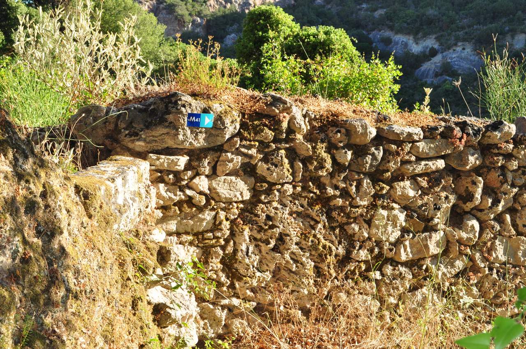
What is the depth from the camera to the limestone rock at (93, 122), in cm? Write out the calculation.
Edge pixels: (68, 124), (115, 124)
Real size parallel to the image plane ~ 35.2 cm
Apparent size = 115 - 68 = 47 px
Focal length ~ 430 px
Distance = focal length * real size / apparent size = 430 * 35.2 / 47 = 322.0 cm
